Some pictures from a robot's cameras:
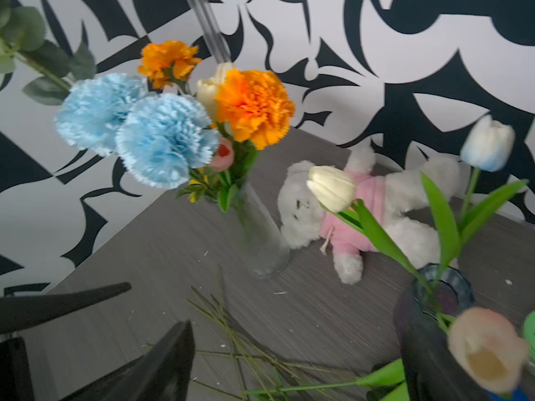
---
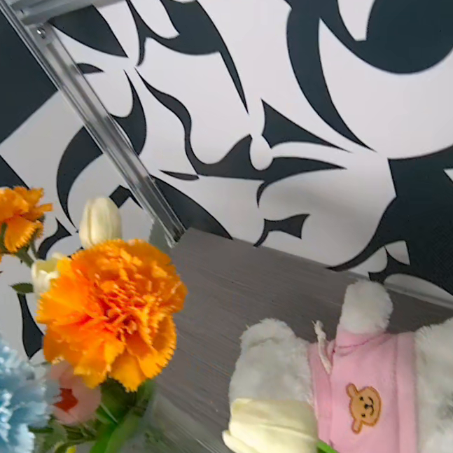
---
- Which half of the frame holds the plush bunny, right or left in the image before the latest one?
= right
